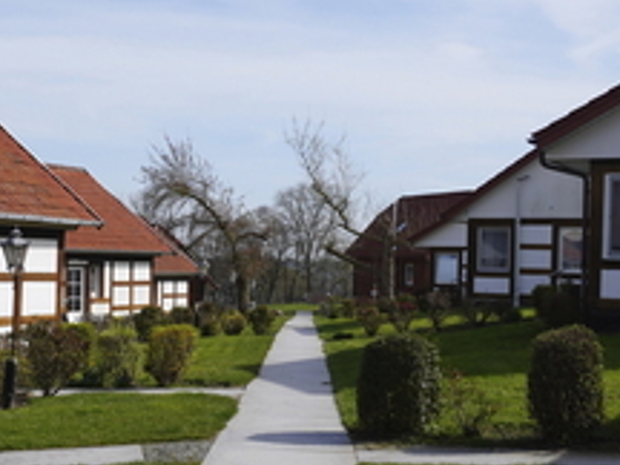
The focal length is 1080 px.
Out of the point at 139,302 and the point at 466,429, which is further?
the point at 139,302

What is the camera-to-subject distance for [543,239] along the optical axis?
33.9 meters

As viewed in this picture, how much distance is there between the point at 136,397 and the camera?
561 inches

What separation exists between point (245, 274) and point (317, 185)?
473 centimetres

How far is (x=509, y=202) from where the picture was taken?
3503 cm

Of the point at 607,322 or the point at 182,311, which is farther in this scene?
the point at 182,311

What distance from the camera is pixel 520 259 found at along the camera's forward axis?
34.0 meters

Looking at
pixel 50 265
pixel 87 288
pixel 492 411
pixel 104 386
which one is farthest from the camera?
pixel 87 288

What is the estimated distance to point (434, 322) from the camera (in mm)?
24975

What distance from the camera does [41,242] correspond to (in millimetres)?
19095

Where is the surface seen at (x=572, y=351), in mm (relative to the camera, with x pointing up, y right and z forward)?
(-1129, 2423, 10711)

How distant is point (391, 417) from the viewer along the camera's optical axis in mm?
11331

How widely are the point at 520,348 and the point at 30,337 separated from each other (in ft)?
27.0

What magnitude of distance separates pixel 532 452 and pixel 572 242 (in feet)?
78.1

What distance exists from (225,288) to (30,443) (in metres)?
49.7

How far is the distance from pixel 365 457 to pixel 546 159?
11.2 m

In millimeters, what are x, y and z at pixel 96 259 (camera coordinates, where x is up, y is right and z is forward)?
(-809, -6360, 31691)

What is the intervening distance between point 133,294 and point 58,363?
64.8 ft

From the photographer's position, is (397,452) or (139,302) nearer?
(397,452)

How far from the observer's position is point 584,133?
19740 millimetres

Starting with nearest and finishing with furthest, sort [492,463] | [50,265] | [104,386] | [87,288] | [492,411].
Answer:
[492,463] < [492,411] < [104,386] < [50,265] < [87,288]

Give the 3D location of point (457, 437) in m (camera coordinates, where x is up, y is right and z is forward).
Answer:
(-2.04, 1.43, 11.08)

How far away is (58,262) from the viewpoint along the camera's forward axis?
19.6m
